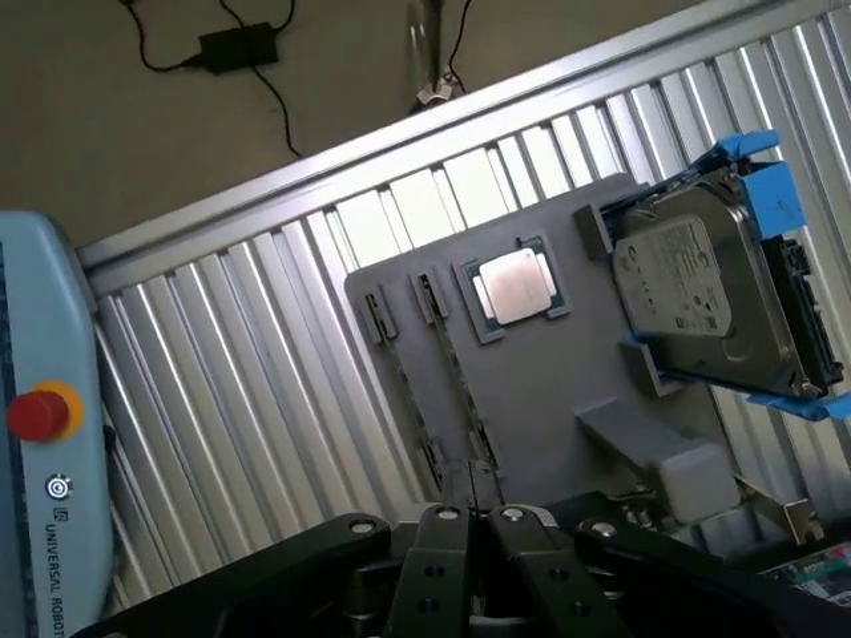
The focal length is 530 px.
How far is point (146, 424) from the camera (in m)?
0.369
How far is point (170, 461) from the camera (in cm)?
36.9
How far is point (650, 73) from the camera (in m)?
0.357
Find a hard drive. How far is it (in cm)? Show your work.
Location: (716, 295)
Endpoints: (682, 183), (751, 390)
Size in the image = sqrt((751 - 682)**2 + (390 - 183)**2) = 218 px
Real size ~ 10.1 cm
Distance = focal length * real size / size in the image = 530 * 10.1 / 218 = 24.6 cm
